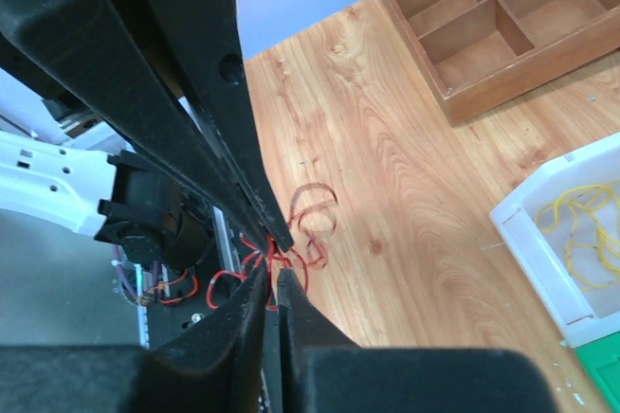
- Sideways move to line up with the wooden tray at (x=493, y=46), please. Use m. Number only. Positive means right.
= +0.222
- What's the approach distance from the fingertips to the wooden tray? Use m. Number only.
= 0.345
